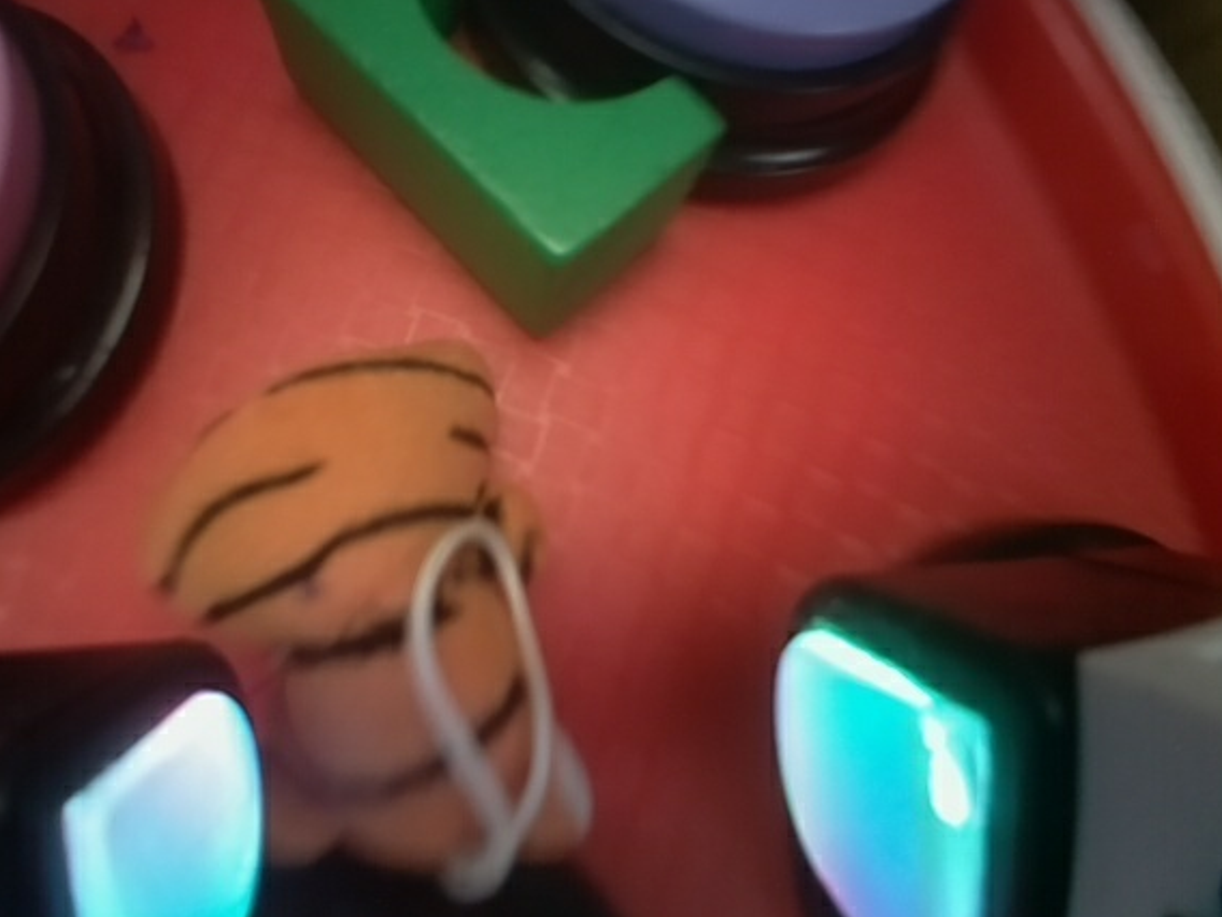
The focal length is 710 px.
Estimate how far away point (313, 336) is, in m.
0.110
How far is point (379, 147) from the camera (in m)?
0.102
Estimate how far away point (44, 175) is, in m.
0.084
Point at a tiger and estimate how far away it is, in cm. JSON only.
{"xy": [308, 509], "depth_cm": 7.1}
